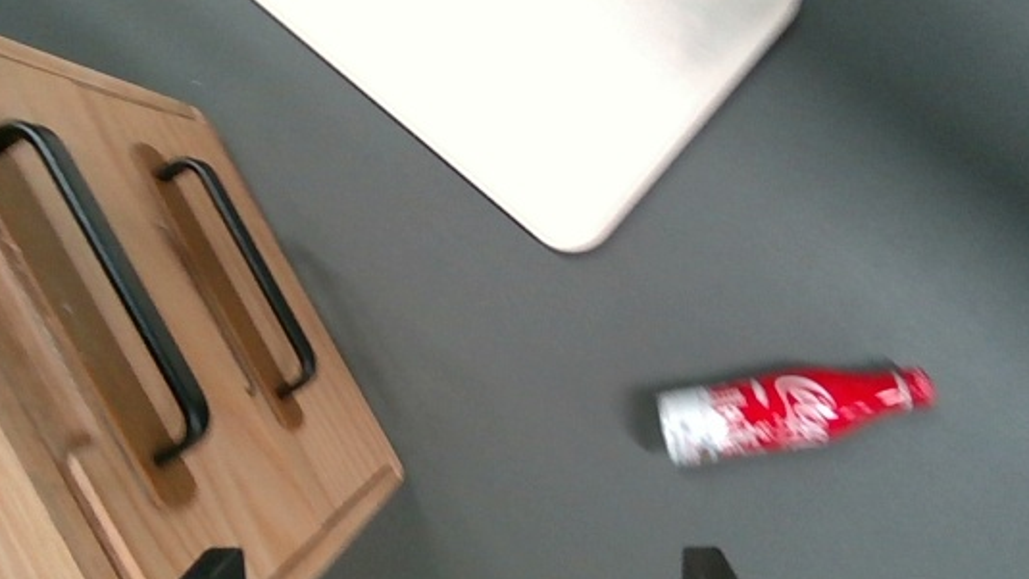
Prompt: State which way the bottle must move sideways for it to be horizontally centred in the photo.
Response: left

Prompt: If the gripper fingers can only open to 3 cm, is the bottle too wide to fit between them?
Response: Yes.

